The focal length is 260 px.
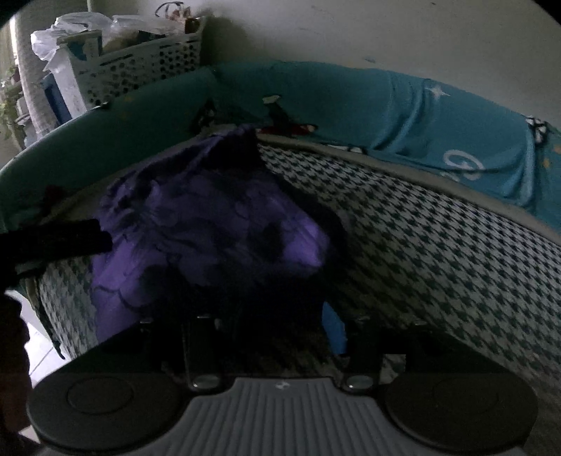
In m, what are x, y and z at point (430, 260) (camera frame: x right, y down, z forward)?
(0.177, 0.026, 0.274)

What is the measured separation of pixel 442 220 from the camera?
32.1 cm

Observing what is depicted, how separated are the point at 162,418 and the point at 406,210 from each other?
0.37 meters

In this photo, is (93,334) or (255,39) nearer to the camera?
(93,334)

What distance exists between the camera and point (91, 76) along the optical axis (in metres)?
0.34

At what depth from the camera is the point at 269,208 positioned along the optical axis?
263 mm

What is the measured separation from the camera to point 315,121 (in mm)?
476

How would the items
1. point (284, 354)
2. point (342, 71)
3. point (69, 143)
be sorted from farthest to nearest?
point (342, 71), point (69, 143), point (284, 354)

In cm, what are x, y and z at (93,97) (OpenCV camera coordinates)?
(-40.1, -29.9, 37.6)

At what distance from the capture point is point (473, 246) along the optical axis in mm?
281

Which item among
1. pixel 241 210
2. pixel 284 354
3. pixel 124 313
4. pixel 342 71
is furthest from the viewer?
pixel 342 71

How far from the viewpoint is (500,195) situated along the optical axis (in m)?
0.33

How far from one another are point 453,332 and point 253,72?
0.60 metres

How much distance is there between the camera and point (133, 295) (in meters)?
0.18

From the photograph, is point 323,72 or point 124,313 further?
point 323,72

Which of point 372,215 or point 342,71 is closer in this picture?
point 372,215

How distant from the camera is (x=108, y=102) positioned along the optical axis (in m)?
0.36

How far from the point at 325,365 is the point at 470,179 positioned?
1.285 feet

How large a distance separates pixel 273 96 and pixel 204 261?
435 millimetres

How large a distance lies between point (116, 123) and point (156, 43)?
250 mm

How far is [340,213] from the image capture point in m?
0.30

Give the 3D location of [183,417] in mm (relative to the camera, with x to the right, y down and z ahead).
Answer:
(-21, 37, 42)

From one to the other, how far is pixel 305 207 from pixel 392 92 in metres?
0.30
